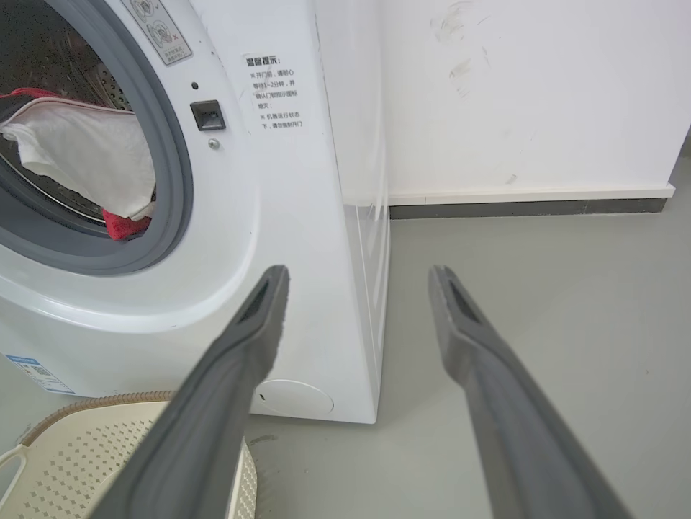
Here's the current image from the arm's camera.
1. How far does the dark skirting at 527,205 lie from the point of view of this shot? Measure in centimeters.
89.6 centimeters
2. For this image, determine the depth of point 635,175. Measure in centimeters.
80.3 centimeters
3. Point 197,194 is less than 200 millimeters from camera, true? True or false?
false
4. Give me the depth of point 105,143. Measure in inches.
13.5 inches
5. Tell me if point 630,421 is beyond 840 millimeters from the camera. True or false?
false
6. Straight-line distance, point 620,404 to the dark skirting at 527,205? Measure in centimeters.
52.4 centimeters
